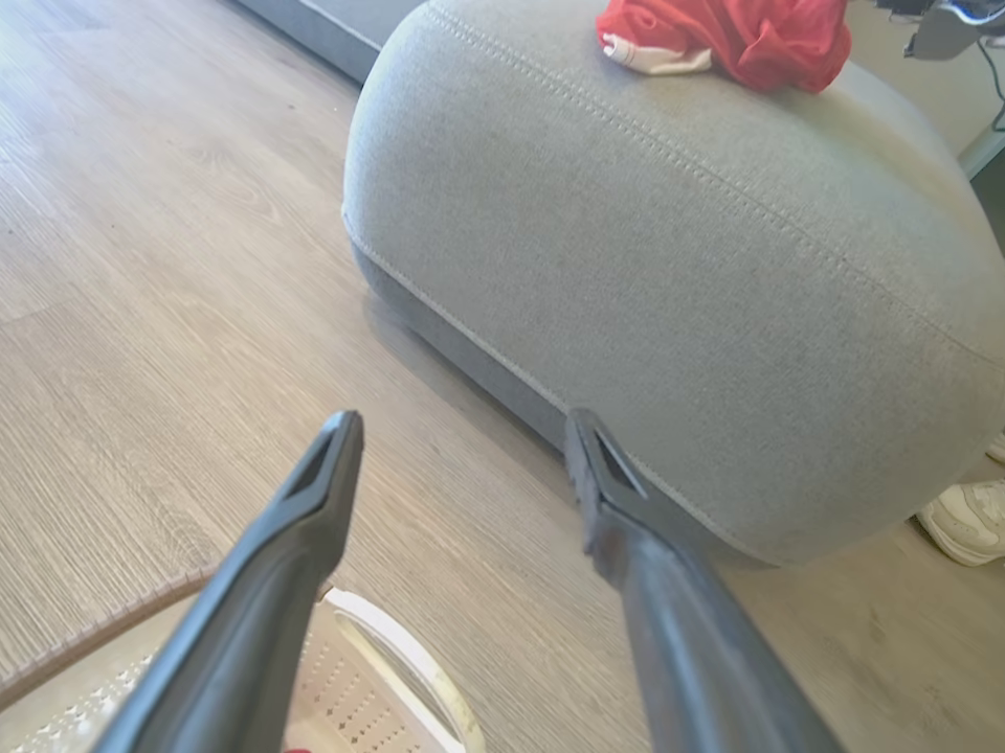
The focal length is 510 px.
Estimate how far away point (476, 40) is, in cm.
38.1
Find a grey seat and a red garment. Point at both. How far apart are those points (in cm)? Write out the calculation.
Grey seat: pixel (686, 252), depth ~ 34.7 cm
Red garment: pixel (779, 40), depth ~ 35.6 cm
Offset in the image plane ~ 17.2 cm
Depth offset = 35.6 - 34.7 = 0.9 cm
Distance = sqrt(offset in the image plane**2 + depth offset**2) = sqrt(17.2**2 + 0.9**2) = 17.2 cm
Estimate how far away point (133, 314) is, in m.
0.524
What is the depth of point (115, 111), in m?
0.730
